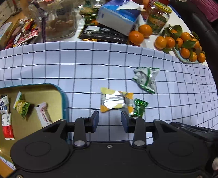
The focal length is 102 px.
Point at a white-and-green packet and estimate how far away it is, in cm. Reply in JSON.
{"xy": [146, 79], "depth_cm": 22.5}
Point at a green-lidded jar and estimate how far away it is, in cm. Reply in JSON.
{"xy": [158, 20], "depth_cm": 25.0}
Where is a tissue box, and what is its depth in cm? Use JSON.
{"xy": [117, 15], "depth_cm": 21.2}
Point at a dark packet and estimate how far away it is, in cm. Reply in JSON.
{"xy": [103, 34], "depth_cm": 25.6}
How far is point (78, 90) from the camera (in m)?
0.228
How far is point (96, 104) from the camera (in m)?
0.221
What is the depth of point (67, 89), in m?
0.225
